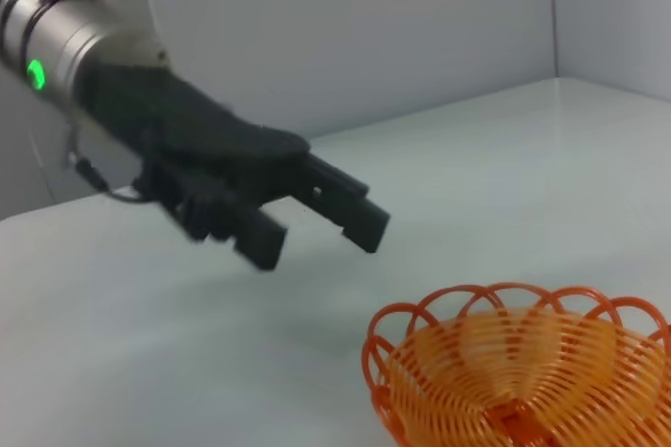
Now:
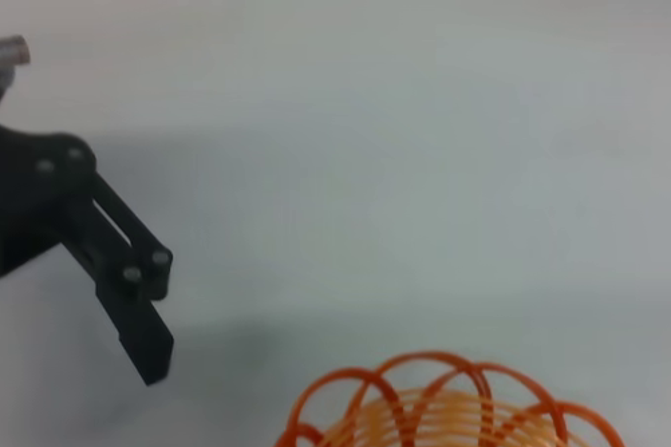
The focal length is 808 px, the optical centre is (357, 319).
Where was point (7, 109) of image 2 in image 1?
[87, 285]
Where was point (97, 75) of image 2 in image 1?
[150, 254]
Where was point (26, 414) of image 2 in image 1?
[162, 427]
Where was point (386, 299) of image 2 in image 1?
hidden
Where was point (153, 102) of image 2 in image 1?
[198, 257]
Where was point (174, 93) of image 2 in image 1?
[213, 249]
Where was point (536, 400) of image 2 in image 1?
[539, 308]
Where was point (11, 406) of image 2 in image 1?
[149, 426]
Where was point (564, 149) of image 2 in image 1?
[514, 212]
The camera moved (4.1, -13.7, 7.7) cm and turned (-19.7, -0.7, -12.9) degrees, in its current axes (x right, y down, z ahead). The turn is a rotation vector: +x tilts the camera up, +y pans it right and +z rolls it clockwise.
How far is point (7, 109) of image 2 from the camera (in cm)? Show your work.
Match in image 1: (87, 285)
Lens distortion: small
Without the rotation = (87, 285) rotated by (19.7, 0.7, 12.9) degrees = (123, -73)
Disparity in y = -73 − 109 = -182 px
Pixels from centre = -73 − 319 = -392 px
Depth = (focal length × move down − pixels from centre × move ahead) / disparity = (808 × (-13.7) − (-392) × 7.7) / (-182) = (-11069.6 − (-3018.4)) / (-182) = -8051.2 / (-182) = 44.2 cm
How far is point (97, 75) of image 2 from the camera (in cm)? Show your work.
Match in image 1: (150, 254)
Lens distortion: small
Without the rotation = (150, 254) rotated by (19.7, 0.7, 12.9) degrees = (195, -93)
Disparity in y = -93 − 75 = -168 px
Pixels from centre = -93 − 319 = -412 px
Depth = (focal length × move down − pixels from centre × move ahead) / disparity = (808 × (-13.7) − (-412) × 7.7) / (-168) = (-11069.6 − (-3172.4)) / (-168) = -7897.2 / (-168) = 47.0 cm
